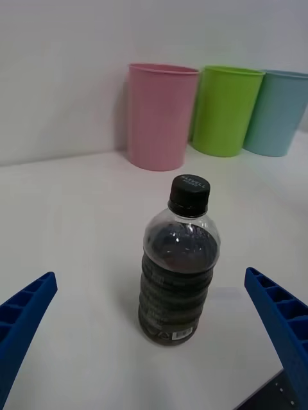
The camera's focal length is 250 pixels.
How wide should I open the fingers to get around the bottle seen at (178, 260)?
around 65 mm

